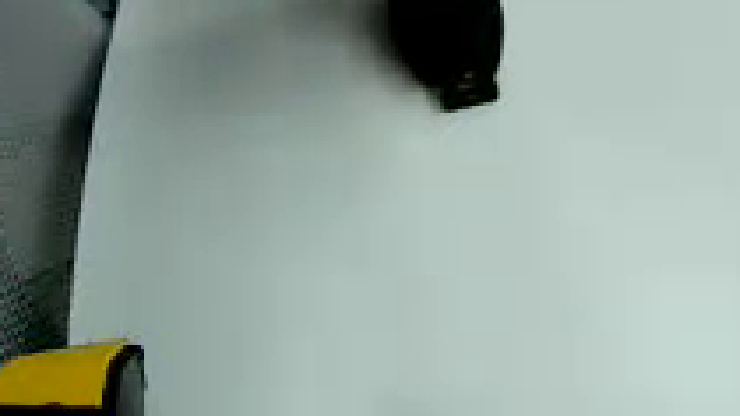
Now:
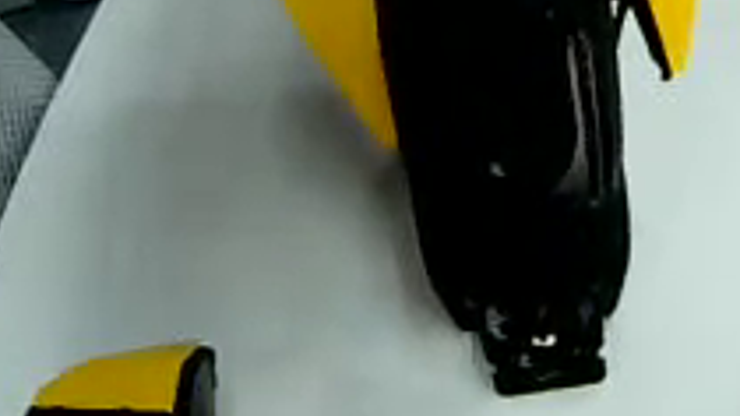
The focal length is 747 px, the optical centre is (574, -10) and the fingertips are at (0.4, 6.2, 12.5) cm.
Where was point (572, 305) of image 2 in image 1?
[478, 55]
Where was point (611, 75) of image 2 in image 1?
out of view
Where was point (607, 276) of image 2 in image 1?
[493, 36]
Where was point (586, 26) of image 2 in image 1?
out of view
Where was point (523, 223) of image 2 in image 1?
[448, 16]
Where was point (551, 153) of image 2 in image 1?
out of view
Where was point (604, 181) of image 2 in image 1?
out of view
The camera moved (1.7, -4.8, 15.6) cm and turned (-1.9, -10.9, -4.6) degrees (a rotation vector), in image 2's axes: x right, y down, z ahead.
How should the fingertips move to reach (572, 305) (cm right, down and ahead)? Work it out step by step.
Match in image 1: (478, 55)
Lens distortion: too large to triangulate
Depth by eye ≈ 14.1 cm
Right of the camera ≈ 0.0 cm
Down from the camera ≈ 6.3 cm
Offset = (right, down, depth) - fingertips = (0.0, 6.3, 14.1) - (0.4, 6.2, 12.5) = (-0.4, 0.1, 1.6) cm
Between the fingers? no
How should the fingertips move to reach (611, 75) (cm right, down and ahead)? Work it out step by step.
Match in image 1: out of view, so can't triangulate
Depth by eye ≈ 13.7 cm
Right of the camera = (x - centre x) · depth / focal length = (611 - 574) · 13.7 / 747 = 0.7 cm
Down from the camera = (y - centre y) · depth / focal length = (75 - (-10)) · 13.7 / 747 = 1.6 cm
Offset = (right, down, depth) - fingertips = (0.7, 1.6, 13.7) - (0.4, 6.2, 12.5) = (0.3, -4.6, 1.2) cm
Between the fingers? no
